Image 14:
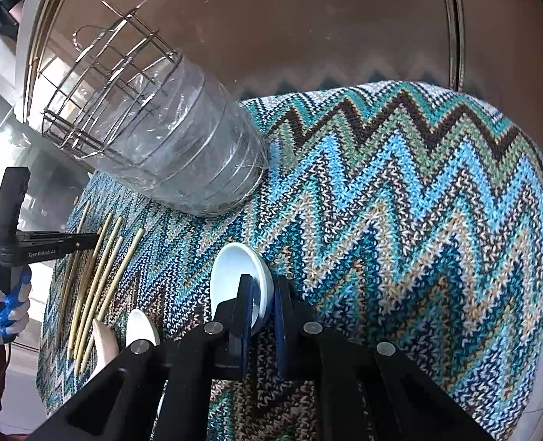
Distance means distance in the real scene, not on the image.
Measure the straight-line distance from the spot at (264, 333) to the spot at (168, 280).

approx. 9.1 centimeters

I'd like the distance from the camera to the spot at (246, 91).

approx. 21.7 centimeters

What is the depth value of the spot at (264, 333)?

approx. 11.8 centimeters

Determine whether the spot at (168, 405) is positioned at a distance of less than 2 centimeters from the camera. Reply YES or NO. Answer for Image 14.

NO

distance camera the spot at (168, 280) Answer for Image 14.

approx. 16.6 centimeters

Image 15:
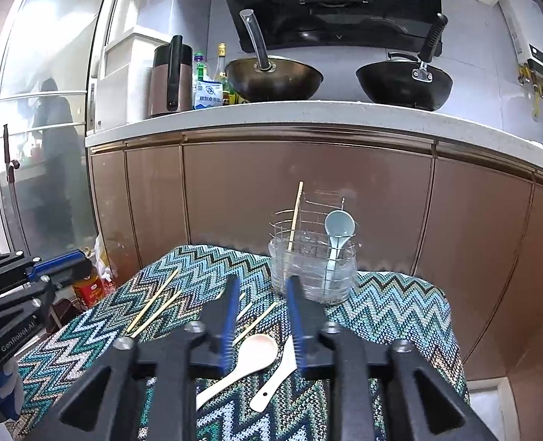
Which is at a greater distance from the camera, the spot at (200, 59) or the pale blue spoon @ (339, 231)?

the spot at (200, 59)

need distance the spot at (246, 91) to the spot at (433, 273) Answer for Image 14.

approx. 22.5 centimeters

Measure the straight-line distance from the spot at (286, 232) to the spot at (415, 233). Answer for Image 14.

approx. 7.0 centimeters

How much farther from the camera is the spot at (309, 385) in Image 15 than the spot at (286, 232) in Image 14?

9.3 centimeters

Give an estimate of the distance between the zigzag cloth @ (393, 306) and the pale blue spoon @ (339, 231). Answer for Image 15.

approx. 16.2 centimeters

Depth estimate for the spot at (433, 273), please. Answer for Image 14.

approx. 8.7 centimeters

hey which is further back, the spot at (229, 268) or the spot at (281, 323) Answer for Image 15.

the spot at (229, 268)

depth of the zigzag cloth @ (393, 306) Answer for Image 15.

approx. 34.4 centimeters

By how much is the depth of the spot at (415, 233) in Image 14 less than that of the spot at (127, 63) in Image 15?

45.2 centimeters

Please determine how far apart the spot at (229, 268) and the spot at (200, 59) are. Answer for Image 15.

approx. 76.3 centimeters

